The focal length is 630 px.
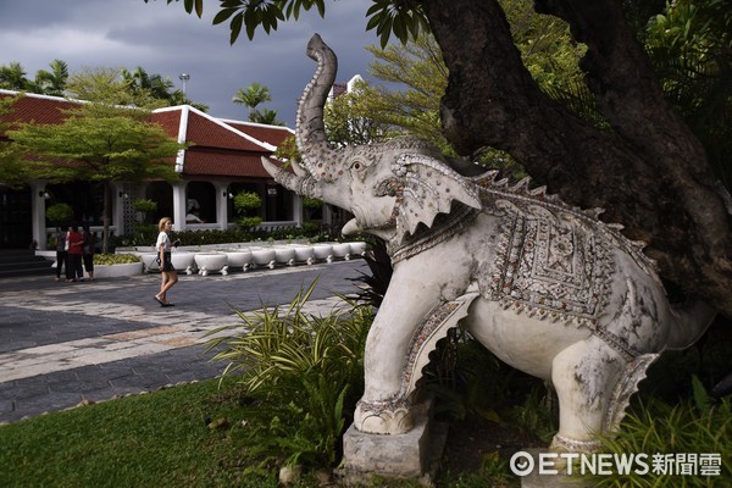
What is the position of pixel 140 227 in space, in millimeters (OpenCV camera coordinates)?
(-7406, -542, 20812)

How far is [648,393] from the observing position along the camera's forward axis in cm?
337

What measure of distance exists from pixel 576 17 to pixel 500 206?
103cm

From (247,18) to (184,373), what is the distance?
360 cm

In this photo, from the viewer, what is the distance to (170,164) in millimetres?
19578

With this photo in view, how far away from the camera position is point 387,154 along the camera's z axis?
296 cm

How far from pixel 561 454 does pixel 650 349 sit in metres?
0.60

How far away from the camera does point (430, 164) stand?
280cm

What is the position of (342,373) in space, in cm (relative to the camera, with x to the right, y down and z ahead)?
(-14, 76, 368)

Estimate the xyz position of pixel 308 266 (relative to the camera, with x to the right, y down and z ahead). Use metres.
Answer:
(-1.71, 0.67, 18.70)

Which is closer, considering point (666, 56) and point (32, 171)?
point (666, 56)

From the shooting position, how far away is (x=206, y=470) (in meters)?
3.23

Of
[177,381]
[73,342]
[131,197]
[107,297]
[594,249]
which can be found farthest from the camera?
[131,197]

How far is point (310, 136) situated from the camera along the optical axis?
317 cm

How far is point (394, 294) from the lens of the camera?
115 inches

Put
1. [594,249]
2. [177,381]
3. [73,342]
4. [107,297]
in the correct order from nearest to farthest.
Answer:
1. [594,249]
2. [177,381]
3. [73,342]
4. [107,297]

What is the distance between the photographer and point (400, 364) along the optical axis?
290 cm

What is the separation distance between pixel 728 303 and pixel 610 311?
705 millimetres

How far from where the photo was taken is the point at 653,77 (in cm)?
305

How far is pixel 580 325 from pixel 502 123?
3.21 ft

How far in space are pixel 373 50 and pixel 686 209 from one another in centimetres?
1799

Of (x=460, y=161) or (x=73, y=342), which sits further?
(x=73, y=342)

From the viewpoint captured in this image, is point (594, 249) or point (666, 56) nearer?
point (594, 249)
